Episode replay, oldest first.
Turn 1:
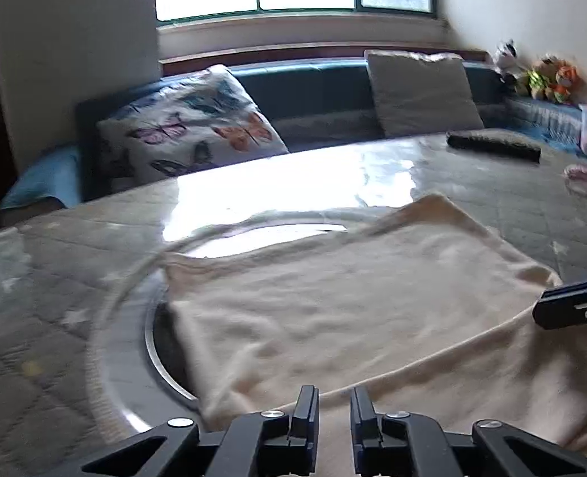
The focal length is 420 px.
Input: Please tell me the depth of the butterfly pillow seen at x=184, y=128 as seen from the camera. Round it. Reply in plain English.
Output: It's about 1.5 meters away.
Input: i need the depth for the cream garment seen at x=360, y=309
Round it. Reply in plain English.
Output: 0.3 meters, roughly.
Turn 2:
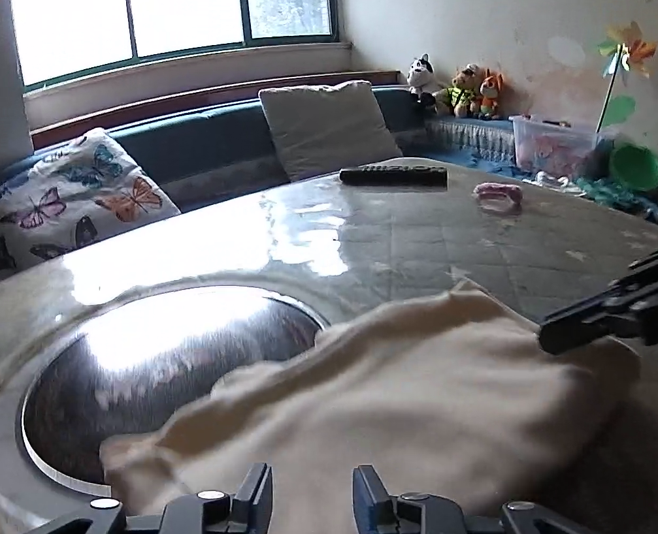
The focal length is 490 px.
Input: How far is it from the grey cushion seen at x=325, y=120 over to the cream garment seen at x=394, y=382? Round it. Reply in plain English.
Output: Approximately 2.0 meters.
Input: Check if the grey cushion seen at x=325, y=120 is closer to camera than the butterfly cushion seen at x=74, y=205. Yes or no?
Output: no
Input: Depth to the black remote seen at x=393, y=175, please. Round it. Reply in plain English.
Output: Around 0.7 meters.
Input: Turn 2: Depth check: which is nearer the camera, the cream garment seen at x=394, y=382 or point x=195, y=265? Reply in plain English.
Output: I'd say the cream garment seen at x=394, y=382.
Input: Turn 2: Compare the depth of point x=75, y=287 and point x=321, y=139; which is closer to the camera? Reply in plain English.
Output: Pretty sure it's point x=75, y=287.
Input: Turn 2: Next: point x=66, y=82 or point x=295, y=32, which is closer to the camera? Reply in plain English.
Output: Point x=66, y=82 is closer to the camera.
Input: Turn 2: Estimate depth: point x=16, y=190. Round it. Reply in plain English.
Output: 1.4 meters.
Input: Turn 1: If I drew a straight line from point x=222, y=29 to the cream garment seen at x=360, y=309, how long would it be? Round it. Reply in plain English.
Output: About 2.5 meters apart.
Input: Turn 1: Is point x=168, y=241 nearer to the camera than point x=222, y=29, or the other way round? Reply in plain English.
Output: It looks like point x=168, y=241 is nearer.
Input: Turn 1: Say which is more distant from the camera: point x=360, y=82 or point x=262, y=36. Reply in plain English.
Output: Point x=262, y=36 is farther.
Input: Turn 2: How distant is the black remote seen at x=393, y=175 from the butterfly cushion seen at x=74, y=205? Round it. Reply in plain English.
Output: Around 1.2 meters.
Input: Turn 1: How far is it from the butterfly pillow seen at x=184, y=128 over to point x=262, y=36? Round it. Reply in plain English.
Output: roughly 1.3 meters
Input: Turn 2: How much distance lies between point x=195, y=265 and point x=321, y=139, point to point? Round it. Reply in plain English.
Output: Around 1.8 meters, point to point.
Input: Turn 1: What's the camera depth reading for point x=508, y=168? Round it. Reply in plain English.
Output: Roughly 0.6 meters.
